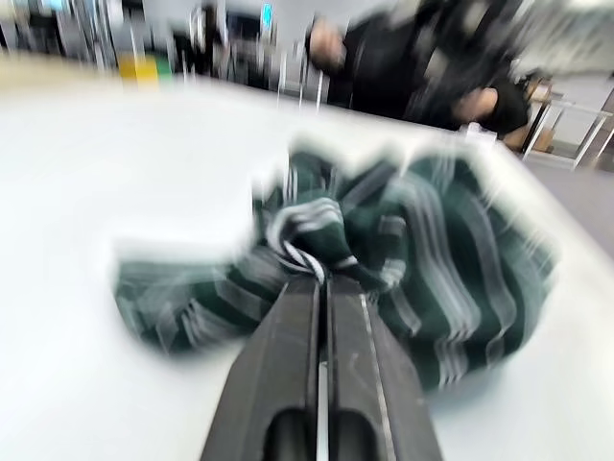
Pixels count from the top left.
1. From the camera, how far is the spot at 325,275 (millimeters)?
roughly 86 millimeters
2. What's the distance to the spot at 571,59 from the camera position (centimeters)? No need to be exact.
roughly 25 centimeters
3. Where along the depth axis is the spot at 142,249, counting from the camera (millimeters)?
roughly 181 millimeters
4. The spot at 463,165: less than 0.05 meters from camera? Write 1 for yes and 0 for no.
0
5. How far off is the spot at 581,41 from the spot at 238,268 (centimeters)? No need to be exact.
roughly 34 centimeters
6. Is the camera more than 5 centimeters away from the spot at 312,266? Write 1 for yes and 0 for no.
1
